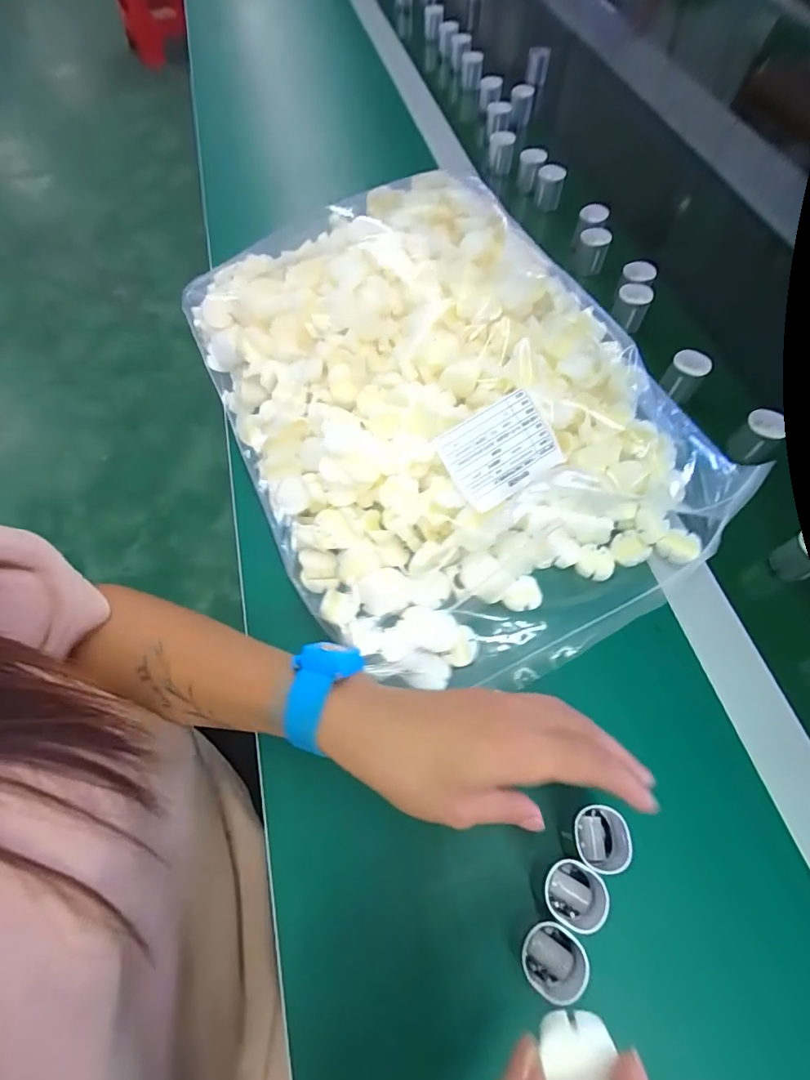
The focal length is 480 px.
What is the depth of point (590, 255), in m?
0.50
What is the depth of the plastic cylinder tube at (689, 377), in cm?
42.5
